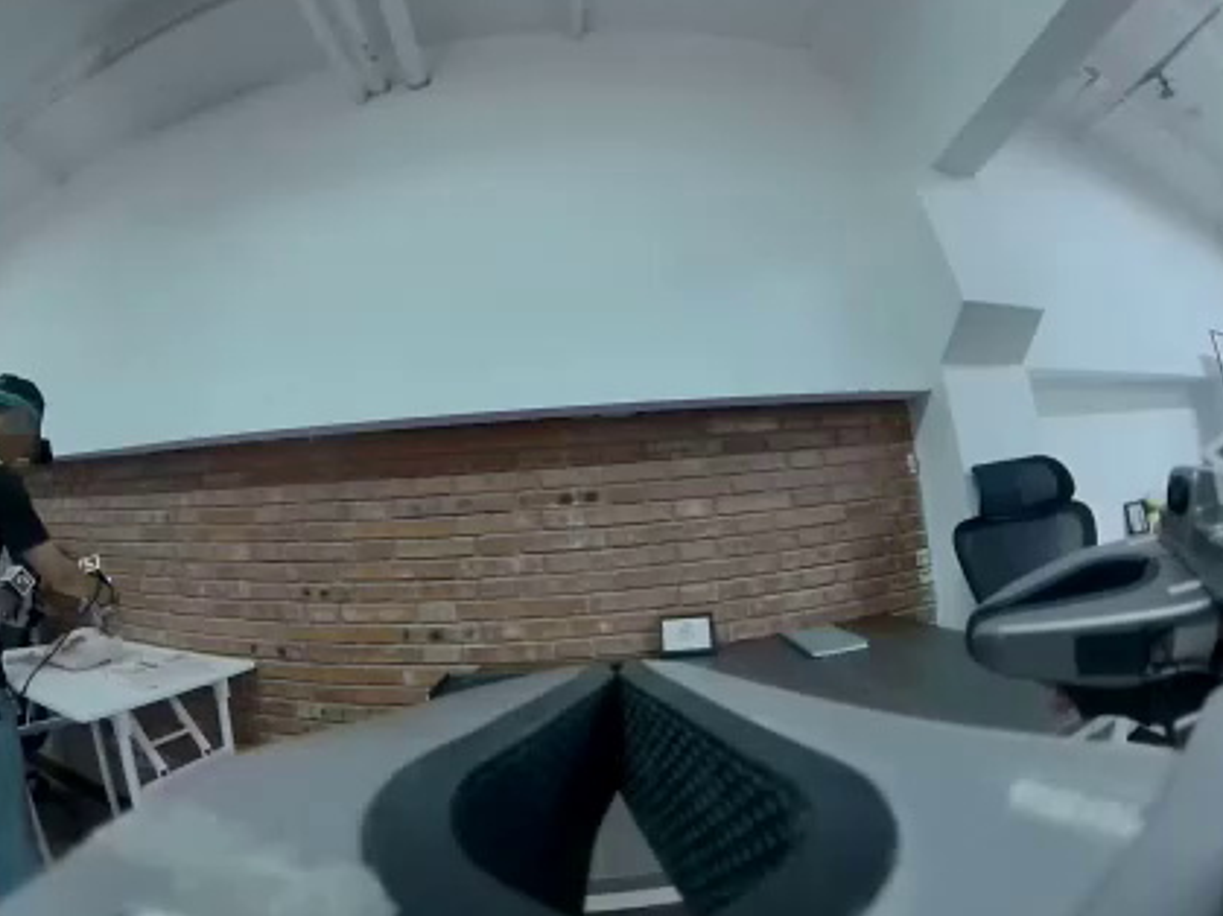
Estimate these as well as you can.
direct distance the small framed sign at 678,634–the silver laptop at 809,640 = 33 centimetres
